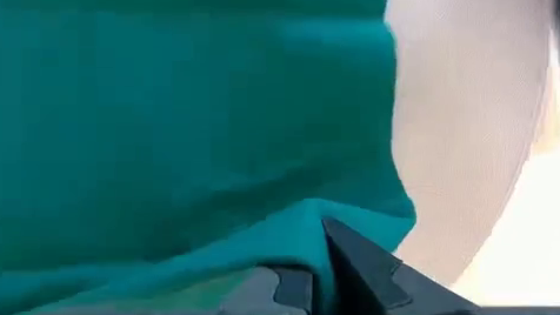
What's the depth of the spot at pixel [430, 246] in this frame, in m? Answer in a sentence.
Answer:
The spot at pixel [430, 246] is at a depth of 0.215 m.
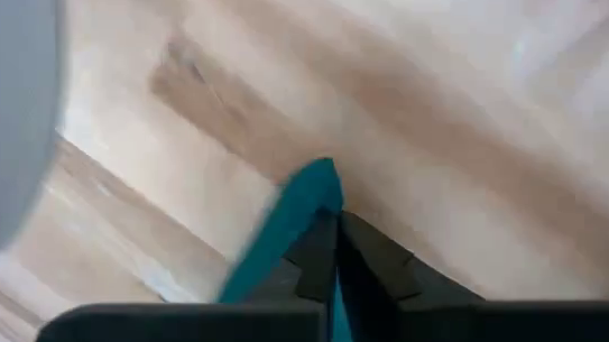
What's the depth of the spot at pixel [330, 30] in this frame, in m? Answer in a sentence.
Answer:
The spot at pixel [330, 30] is at a depth of 0.137 m.
